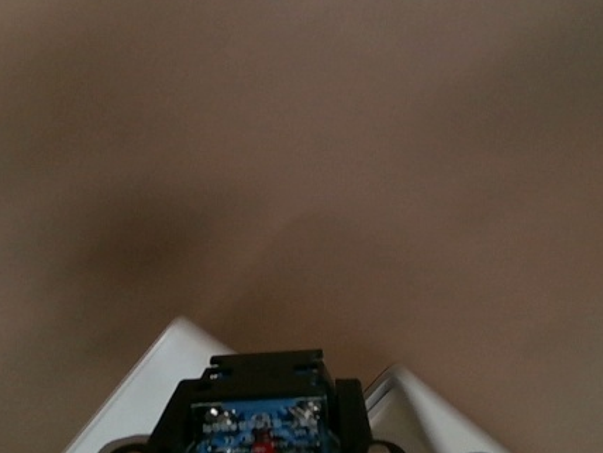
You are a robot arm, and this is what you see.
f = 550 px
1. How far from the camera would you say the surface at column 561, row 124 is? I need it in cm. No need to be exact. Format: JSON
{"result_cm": 42}
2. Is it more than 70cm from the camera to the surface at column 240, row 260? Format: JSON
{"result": false}
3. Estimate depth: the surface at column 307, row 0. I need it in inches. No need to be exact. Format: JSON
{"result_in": 15}
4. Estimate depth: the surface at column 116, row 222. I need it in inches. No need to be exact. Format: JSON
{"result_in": 16}
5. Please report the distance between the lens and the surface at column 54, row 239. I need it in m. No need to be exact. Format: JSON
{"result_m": 0.41}
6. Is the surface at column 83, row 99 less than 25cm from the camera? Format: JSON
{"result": false}
